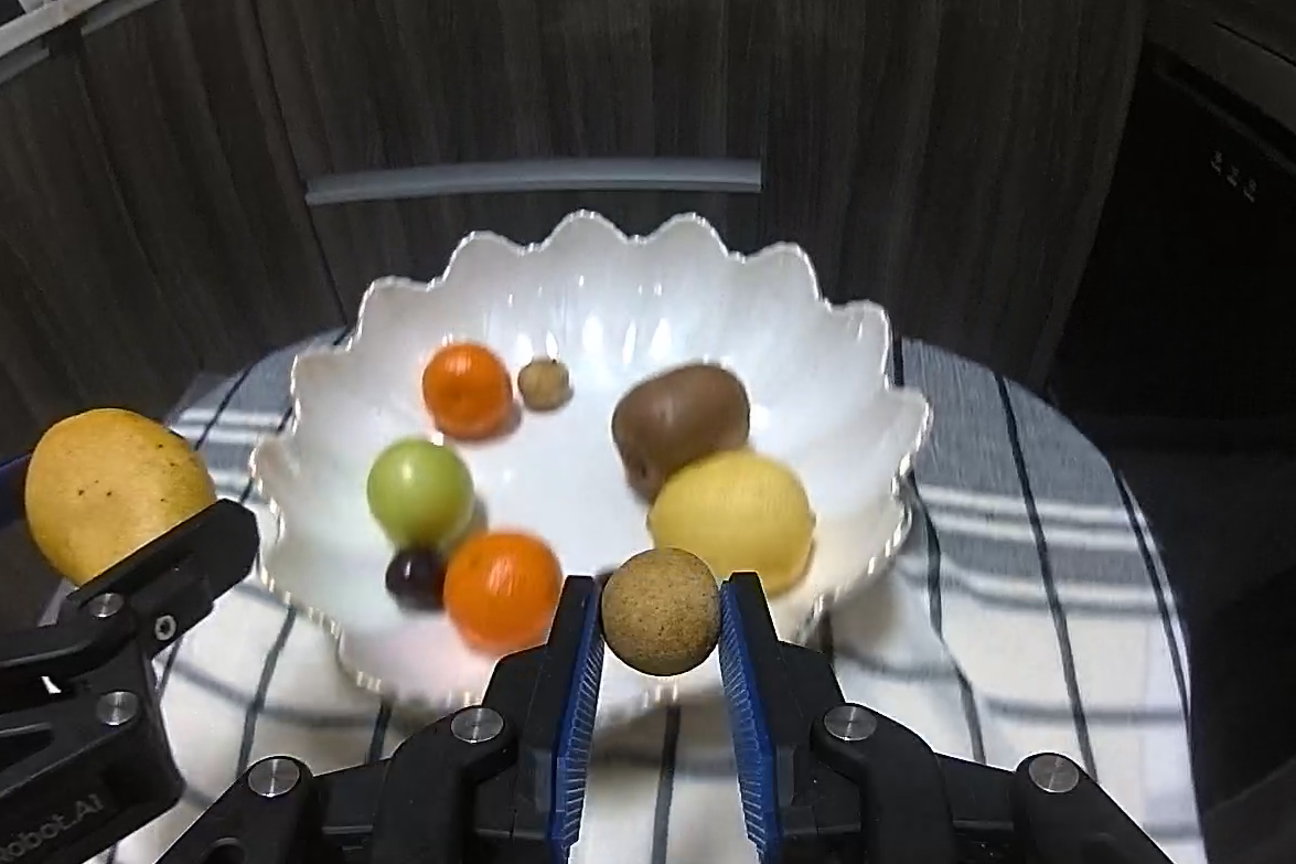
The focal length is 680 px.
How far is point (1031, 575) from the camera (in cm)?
27.2
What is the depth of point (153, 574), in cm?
9.8
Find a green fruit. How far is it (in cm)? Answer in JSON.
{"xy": [418, 486], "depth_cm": 26.4}
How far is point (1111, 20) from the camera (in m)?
0.506
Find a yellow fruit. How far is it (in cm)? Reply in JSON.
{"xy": [737, 511], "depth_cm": 23.9}
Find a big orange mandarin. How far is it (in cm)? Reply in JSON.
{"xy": [504, 580], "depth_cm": 23.6}
